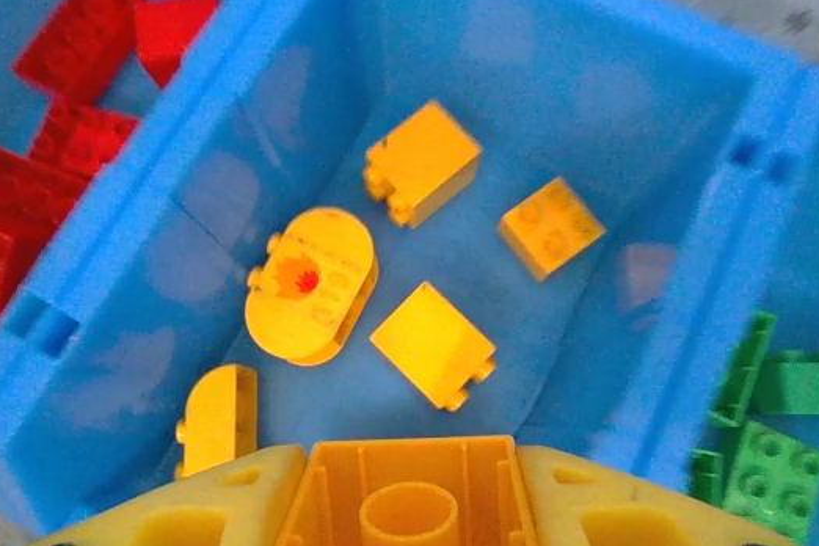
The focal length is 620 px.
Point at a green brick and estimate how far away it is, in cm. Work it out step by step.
Position in the image: (774, 482)
Endpoints: (731, 464), (817, 500)
Span in pixels = sqrt((817 - 731)^2 + (500 - 464)^2) = 93 px
Physical span ≈ 3.3 cm
Depth = focal length * physical span / span in pixels = 620 * 3.3 / 93 = 22.0 cm
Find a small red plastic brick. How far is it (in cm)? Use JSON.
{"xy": [80, 49], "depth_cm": 28.8}
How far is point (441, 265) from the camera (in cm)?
27.6
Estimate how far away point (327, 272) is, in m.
0.244
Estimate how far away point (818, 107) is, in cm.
17.5
